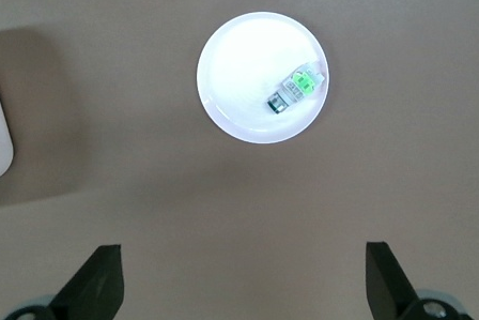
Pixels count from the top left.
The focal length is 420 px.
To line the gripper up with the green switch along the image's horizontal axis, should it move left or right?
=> Right
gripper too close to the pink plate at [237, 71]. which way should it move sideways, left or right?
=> Right
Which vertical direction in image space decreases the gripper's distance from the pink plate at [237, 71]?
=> Up
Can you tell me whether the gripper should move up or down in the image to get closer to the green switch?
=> Up
